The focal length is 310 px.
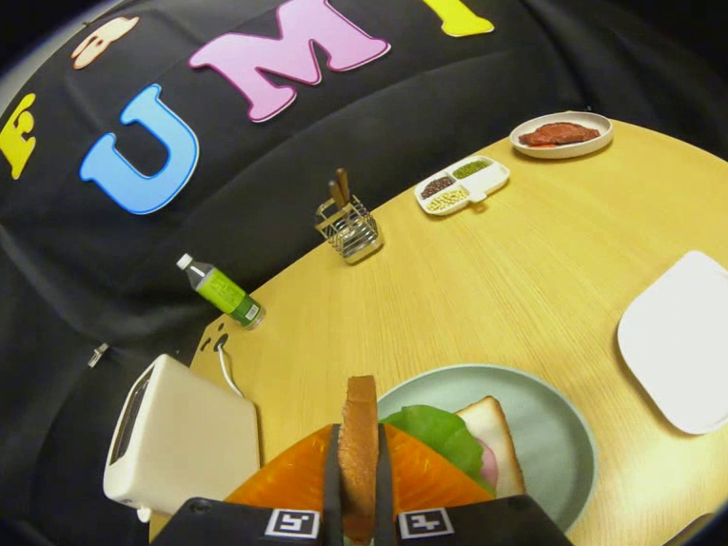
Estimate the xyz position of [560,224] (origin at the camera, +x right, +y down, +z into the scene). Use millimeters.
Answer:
(226, -72, 309)

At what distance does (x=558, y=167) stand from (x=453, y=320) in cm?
33.4

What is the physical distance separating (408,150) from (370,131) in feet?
0.31

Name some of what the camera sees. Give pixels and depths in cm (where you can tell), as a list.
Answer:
- pale green plate [565, 437]: 14.7 cm
- worktop [508, 275]: 30.3 cm
- bread [499, 432]
- leafy greens [440, 435]
- white toaster [180, 441]: 19.6 cm

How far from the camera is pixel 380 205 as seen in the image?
69.4cm

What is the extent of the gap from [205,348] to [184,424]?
0.46 metres

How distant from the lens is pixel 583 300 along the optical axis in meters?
0.22

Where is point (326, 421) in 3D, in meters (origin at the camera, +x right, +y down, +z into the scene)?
(-0.038, 0.172, 0.281)

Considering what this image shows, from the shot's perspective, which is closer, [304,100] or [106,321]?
[304,100]

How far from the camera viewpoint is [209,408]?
10.30 inches

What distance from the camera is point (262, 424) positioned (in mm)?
328

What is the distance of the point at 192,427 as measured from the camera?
0.22 meters

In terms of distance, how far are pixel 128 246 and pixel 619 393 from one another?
97.9 centimetres

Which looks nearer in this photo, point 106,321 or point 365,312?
point 365,312

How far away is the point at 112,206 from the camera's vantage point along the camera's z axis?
0.60 meters

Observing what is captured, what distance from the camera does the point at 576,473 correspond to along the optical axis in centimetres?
12.2

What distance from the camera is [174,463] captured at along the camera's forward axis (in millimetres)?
173

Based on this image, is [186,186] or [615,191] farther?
[186,186]
